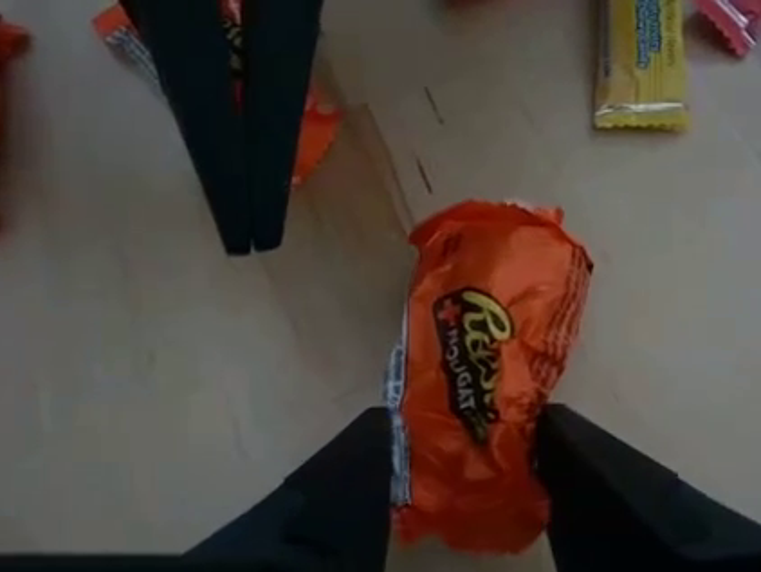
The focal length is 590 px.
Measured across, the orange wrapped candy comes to 3.1 cm.
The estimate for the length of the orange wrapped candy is 6.8 cm.
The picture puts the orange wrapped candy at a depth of 10.5 cm.
